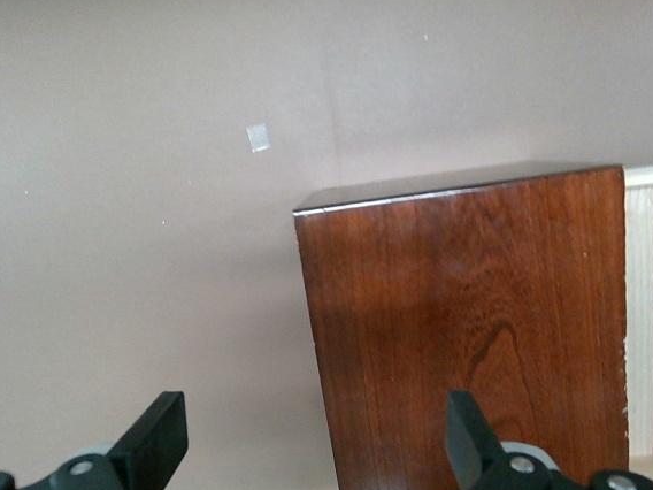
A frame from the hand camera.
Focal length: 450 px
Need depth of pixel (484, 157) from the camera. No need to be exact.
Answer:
~54 cm
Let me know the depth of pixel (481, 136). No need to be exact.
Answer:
~54 cm
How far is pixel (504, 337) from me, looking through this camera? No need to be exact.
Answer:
~36 cm
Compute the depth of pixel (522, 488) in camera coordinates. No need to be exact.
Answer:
~10 cm
